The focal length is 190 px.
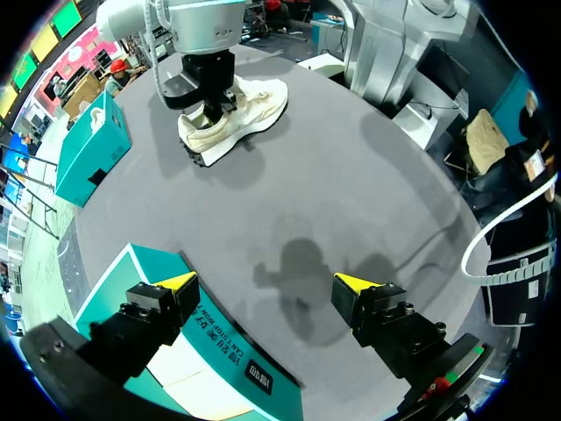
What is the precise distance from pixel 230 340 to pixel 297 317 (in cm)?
12.2

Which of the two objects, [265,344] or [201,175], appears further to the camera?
[201,175]

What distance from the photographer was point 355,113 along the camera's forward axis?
0.41 meters

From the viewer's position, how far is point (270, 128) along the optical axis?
403 mm

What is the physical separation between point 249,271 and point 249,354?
0.493 feet

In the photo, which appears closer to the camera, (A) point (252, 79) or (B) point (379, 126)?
(B) point (379, 126)

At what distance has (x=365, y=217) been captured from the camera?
0.33 meters

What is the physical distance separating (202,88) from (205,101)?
0.136 feet

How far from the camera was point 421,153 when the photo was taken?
364mm

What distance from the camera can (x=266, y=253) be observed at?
320mm

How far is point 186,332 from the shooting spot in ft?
0.55

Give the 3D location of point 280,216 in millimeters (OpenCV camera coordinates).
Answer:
(10, 11, 339)

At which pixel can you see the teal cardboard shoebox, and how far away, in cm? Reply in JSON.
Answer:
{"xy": [210, 350], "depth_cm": 17.3}

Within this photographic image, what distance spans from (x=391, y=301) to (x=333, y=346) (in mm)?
290

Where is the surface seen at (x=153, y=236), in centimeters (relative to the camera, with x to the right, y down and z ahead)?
(-26.3, 5.7, 34.1)

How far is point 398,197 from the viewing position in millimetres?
335

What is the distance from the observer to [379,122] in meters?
0.40

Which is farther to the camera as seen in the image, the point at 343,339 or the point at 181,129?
the point at 181,129
